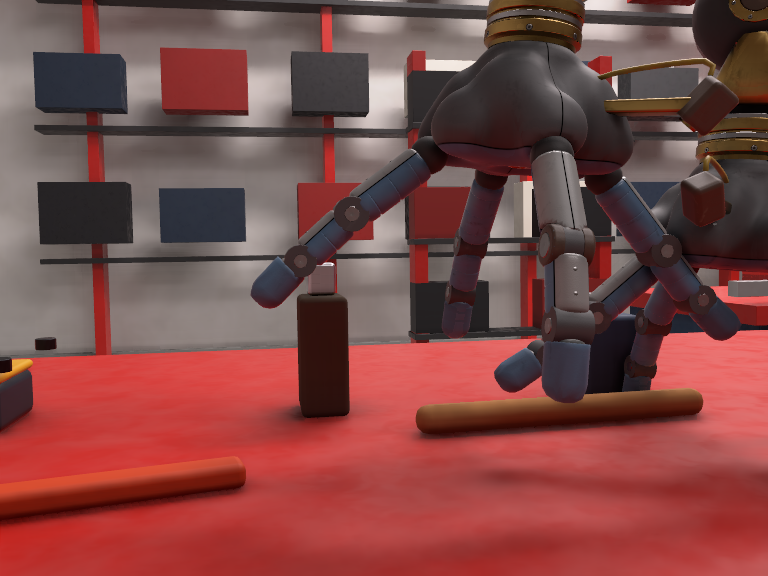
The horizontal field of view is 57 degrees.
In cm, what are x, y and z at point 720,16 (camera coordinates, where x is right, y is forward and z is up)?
(22.2, 47.1, 17.9)

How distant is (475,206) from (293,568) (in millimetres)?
288

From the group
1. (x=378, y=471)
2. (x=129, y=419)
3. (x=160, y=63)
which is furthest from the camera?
(x=160, y=63)

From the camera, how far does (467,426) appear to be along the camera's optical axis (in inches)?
20.87

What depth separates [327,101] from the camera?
554.3 cm

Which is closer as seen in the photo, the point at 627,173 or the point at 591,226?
the point at 591,226

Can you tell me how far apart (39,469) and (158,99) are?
578.1cm

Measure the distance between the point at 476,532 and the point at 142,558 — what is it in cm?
15.8

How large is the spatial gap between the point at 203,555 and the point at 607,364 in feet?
1.320

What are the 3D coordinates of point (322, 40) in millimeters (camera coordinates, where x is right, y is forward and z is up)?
(-488, 5659, 1964)

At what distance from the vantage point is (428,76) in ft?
12.119

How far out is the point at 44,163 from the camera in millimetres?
5655

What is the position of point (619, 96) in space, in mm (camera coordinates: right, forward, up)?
(2026, 6134, 1647)

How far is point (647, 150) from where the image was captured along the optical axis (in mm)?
6476

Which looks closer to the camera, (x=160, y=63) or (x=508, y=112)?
(x=508, y=112)

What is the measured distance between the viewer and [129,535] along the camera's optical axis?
0.353 m

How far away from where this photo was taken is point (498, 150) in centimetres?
41.1

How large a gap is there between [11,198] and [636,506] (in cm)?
613.9

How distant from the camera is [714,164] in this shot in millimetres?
423

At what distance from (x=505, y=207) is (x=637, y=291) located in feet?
19.439

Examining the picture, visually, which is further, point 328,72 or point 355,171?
point 355,171

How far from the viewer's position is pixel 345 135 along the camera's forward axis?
579.3 centimetres

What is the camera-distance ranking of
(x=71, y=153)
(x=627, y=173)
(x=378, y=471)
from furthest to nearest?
(x=627, y=173)
(x=71, y=153)
(x=378, y=471)
